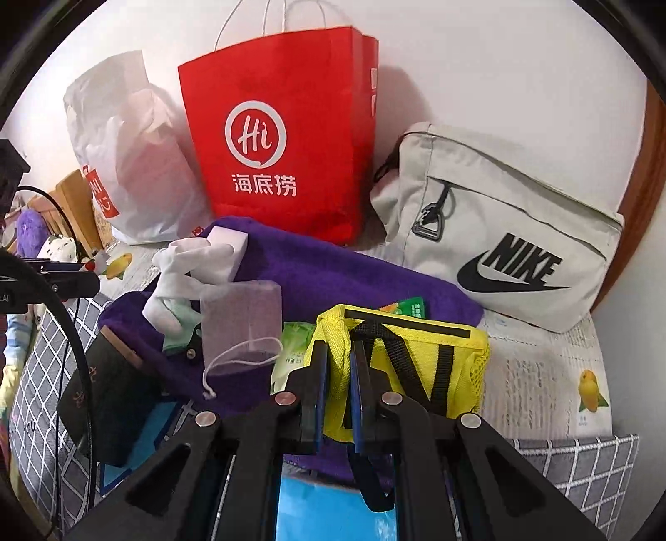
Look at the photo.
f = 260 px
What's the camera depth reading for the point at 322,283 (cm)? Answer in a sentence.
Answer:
Relative to the camera, the point at 322,283 sits at a depth of 29.5 centimetres.
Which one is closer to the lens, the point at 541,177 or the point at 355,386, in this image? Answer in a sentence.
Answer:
From the camera's viewpoint, the closer of the point at 541,177 and the point at 355,386 is the point at 355,386.
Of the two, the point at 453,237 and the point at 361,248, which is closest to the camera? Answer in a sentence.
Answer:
When the point at 453,237 and the point at 361,248 are compared by distance to the camera, the closer is the point at 453,237.
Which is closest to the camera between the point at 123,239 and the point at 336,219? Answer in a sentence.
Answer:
Between the point at 123,239 and the point at 336,219, the one that comes first in depth is the point at 336,219.
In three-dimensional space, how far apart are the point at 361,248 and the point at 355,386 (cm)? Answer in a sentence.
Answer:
As the crow flies, the point at 361,248 to the point at 355,386 is 27.7 centimetres.
